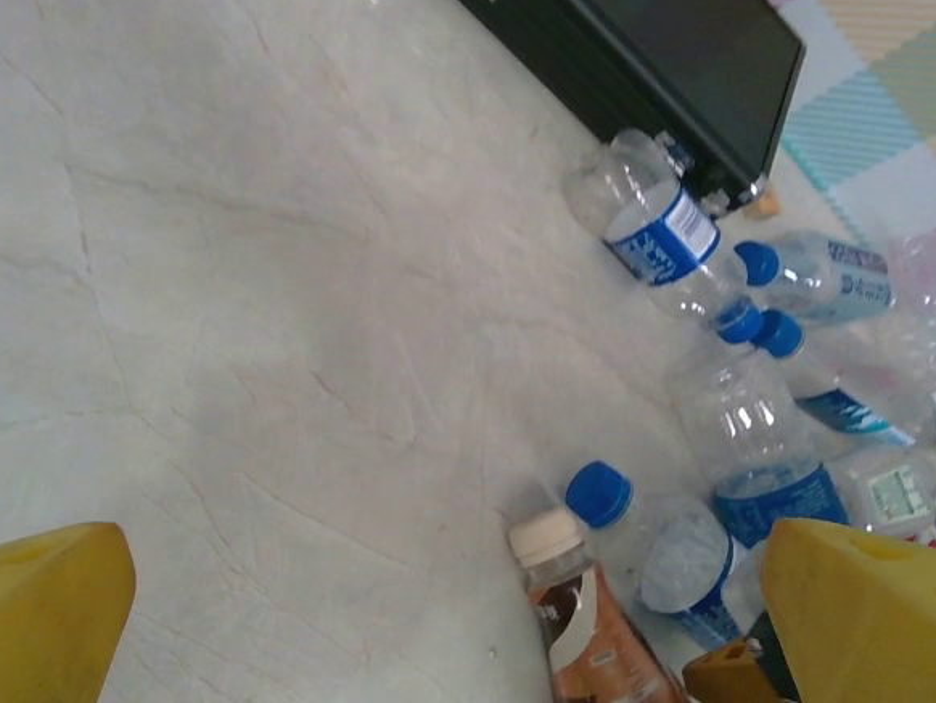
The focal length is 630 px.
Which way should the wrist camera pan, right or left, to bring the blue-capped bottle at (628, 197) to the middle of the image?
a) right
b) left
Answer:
a) right
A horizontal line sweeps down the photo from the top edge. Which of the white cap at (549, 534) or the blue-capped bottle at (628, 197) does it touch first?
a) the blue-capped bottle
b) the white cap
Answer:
a) the blue-capped bottle
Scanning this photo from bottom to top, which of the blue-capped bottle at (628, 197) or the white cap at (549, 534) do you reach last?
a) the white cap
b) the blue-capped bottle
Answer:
b) the blue-capped bottle
